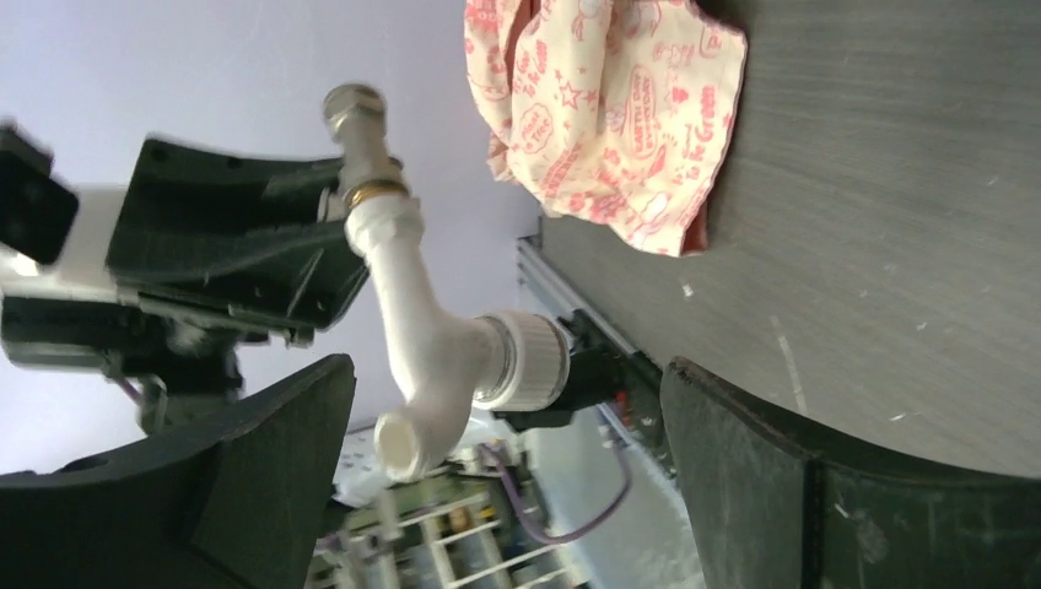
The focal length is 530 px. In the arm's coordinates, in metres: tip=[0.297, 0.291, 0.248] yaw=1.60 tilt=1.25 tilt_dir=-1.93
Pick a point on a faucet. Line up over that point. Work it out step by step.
Faucet: at (417, 319)
Where the gripper would land: (1037, 250)
Gap right in the image ≈ -0.027 m
Gap up in the image ≈ 0.004 m
Image right, in the arm's axes = (cos(yaw), sin(yaw)) = (cos(1.60), sin(1.60)) = (-0.029, 1.000)
Image up, in the arm's axes = (-sin(yaw), cos(yaw)) = (-1.000, -0.029)
Move = gap right × image right + gap up × image up = -0.027 × (-0.029, 1.000) + 0.004 × (-1.000, -0.029) = (-0.003, -0.027) m
Goal = tip + move = (0.297, 0.291) + (-0.003, -0.027) = (0.294, 0.264) m
Length of the move = √((-0.003)² + (-0.027)²) = 0.027 m
Lined up before moving (within 0.02 m)? 0.027 ≥ 0.02, so no
